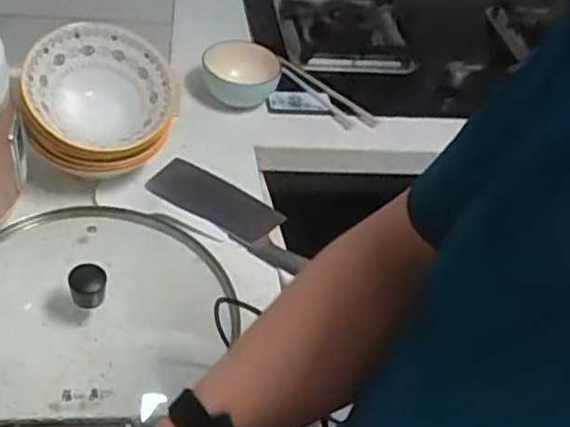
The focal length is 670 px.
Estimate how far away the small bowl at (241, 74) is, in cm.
101.5
